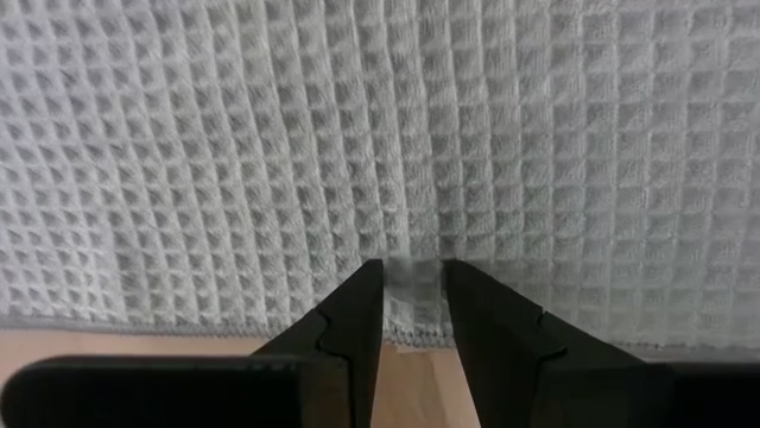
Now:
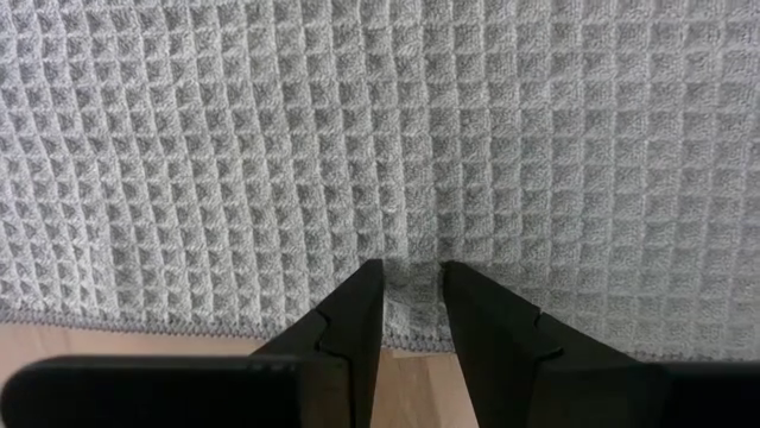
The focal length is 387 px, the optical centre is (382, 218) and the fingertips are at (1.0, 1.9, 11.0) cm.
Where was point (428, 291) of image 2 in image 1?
[431, 288]
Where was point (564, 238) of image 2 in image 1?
[566, 233]
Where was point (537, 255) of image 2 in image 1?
[539, 250]
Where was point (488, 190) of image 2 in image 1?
[489, 187]
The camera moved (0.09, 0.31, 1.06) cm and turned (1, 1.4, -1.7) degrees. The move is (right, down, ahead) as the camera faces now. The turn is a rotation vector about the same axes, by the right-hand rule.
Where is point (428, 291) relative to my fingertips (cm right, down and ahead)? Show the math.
Same point in image 1: (431, 288)
Lens distortion: small
With the camera's turn undone = (431, 288) rotated by (-1, -1.4, 1.7) degrees = (419, 296)
Parallax in x = 419 - 428 = -9 px, too small to triangulate
Depth by eye ≈ 11.0 cm
Right of the camera = (x - centre x) * depth / focal length = (428 - 382) * 11.0 / 387 = 1.3 cm
Down from the camera = (y - centre y) * depth / focal length = (291 - 218) * 11.0 / 387 = 2.1 cm
Offset = (right, down, depth) - fingertips = (1.3, 2.1, 11.0) - (1.0, 1.9, 11.0) = (0.3, 0.2, 0.0) cm
Between the fingers? yes
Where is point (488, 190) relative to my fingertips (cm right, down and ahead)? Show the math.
Same point in image 1: (489, 187)
Lens distortion: small
With the camera's turn undone = (489, 187) rotated by (-1, -1.4, 1.7) degrees = (480, 197)
Parallax in x = 480 - 488 = -8 px, too small to triangulate
Depth by eye ≈ 10.2 cm
Right of the camera = (x - centre x) * depth / focal length = (488 - 382) * 10.2 / 387 = 2.8 cm
Down from the camera = (y - centre y) * depth / focal length = (190 - 218) * 10.2 / 387 = -0.7 cm
Offset = (right, down, depth) - fingertips = (2.8, -0.7, 10.2) - (1.0, 1.9, 11.0) = (1.8, -2.6, -0.8) cm
Between the fingers? no
